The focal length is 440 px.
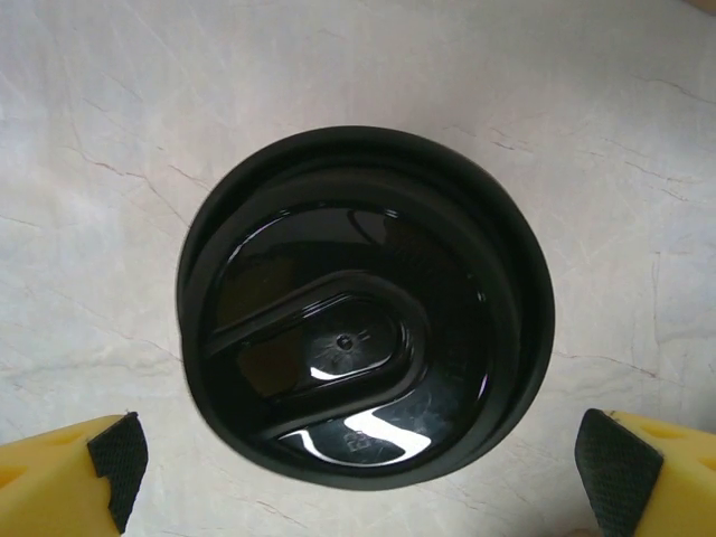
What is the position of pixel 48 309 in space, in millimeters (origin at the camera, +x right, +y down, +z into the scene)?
(-176, 23, 252)

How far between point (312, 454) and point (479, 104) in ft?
0.50

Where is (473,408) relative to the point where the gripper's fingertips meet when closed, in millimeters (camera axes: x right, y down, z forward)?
(26, -3, 8)

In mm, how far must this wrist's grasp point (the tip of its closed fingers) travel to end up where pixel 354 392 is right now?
12

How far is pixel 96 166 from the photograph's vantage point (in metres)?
0.22

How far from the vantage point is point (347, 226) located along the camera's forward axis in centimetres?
9.9

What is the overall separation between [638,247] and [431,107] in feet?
0.35

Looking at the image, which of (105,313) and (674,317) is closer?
(674,317)

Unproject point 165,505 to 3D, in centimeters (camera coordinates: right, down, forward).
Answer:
(-11.9, 14.9, 27.6)

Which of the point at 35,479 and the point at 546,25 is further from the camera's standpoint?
the point at 546,25

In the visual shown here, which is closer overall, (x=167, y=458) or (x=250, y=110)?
(x=250, y=110)

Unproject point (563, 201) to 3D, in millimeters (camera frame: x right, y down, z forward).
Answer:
(91, -29, 188)

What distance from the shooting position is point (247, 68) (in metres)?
0.20

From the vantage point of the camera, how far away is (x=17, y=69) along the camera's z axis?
21.7 cm

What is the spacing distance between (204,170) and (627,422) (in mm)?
197

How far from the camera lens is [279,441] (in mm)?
108

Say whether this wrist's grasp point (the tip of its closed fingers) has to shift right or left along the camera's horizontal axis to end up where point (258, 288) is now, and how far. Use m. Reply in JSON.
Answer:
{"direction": "left", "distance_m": 0.024}

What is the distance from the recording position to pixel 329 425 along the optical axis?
10.6 cm

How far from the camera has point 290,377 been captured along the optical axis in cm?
10.7

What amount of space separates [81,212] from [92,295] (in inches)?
1.85

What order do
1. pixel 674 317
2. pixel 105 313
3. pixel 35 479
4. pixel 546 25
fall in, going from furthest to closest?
1. pixel 105 313
2. pixel 674 317
3. pixel 546 25
4. pixel 35 479

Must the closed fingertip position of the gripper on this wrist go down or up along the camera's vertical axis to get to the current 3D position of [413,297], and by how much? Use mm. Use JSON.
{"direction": "up", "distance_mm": 29}

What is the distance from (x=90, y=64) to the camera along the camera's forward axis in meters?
0.21

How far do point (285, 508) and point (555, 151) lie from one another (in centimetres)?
24.1

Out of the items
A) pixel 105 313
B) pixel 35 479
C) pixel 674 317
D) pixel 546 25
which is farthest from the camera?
pixel 105 313

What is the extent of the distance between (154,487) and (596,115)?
1.031ft

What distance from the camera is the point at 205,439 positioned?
256 mm
